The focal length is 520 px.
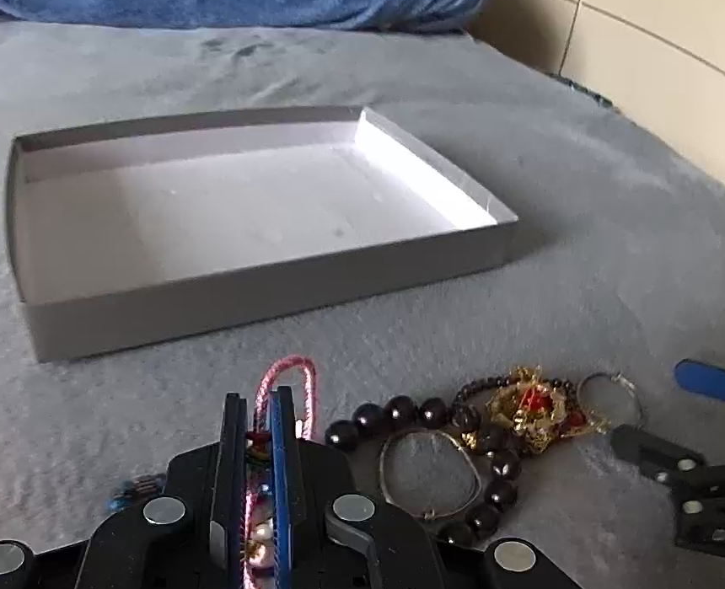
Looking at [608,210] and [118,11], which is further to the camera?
[118,11]

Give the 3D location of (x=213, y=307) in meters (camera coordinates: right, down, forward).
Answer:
(-0.067, 0.006, 0.228)

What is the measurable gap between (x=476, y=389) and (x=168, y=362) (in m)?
0.148

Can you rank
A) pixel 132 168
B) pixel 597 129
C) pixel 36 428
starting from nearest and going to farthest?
pixel 36 428 < pixel 132 168 < pixel 597 129

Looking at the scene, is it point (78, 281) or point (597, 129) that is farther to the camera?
point (597, 129)

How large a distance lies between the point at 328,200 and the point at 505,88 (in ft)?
1.946

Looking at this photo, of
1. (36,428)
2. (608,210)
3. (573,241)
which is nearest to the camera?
(36,428)

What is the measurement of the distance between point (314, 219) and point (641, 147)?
614mm

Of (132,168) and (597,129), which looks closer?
(132,168)

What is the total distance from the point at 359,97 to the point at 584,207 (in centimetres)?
29.4

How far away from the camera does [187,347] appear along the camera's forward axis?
230mm

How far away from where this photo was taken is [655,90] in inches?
48.93

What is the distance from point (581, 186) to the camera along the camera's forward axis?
51.9 centimetres

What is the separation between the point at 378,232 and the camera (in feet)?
1.128

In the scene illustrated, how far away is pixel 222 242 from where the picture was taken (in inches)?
11.73

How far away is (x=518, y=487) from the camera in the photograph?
0.693 ft

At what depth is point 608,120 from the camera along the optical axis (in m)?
0.770

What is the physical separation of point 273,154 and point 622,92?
4.522ft

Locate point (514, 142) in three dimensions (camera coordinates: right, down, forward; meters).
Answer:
(0.185, -0.175, 0.581)

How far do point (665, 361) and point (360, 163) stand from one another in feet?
0.929

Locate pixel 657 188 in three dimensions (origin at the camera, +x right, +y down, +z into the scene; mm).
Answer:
(387, -129, 583)

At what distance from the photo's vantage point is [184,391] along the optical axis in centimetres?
21.1

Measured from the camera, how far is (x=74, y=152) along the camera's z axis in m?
0.316
